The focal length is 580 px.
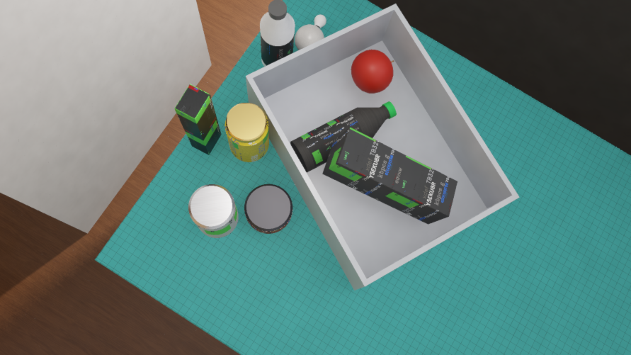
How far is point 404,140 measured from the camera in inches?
42.99

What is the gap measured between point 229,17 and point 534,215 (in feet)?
4.723

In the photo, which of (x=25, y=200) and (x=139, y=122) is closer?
(x=25, y=200)

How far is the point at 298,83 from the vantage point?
3.624 feet

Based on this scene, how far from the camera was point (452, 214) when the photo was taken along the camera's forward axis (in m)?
1.064

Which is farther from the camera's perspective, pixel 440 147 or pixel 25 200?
pixel 25 200

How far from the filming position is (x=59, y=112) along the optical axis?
4.374ft

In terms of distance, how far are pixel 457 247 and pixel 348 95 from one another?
35.0 centimetres

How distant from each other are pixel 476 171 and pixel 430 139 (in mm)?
111

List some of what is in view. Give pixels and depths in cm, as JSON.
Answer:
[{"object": "bottle", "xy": [276, 33], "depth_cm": 97.2}, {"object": "jar", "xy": [247, 132], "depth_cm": 94.5}, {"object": "bulb", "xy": [320, 20], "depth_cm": 111.8}, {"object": "can", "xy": [268, 208], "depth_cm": 101.0}]

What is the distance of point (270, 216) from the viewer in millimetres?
1007

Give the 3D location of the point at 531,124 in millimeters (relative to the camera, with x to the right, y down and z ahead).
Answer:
(419, -103, 1121)

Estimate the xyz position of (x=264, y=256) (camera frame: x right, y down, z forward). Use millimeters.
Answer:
(-90, 139, 1024)

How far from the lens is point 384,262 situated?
103.4 centimetres

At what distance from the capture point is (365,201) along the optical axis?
105.8 cm

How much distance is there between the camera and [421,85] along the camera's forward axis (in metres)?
1.072

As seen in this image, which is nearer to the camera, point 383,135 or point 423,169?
point 423,169

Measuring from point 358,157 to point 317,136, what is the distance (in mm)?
105
